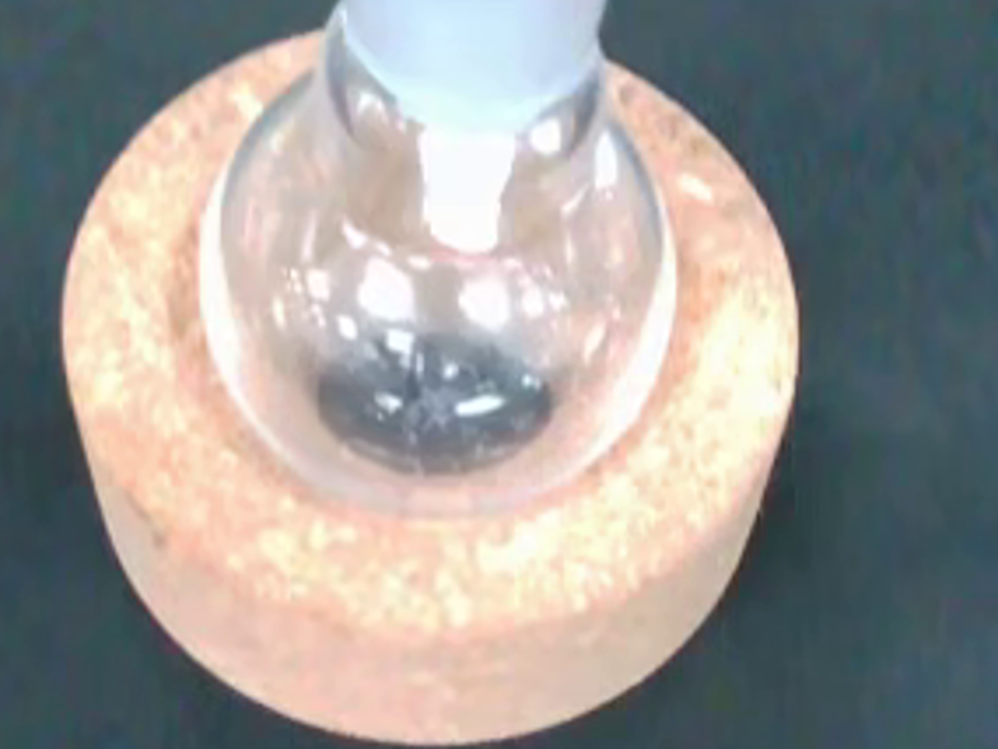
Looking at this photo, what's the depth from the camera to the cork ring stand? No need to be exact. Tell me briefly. Roughly 9 inches.
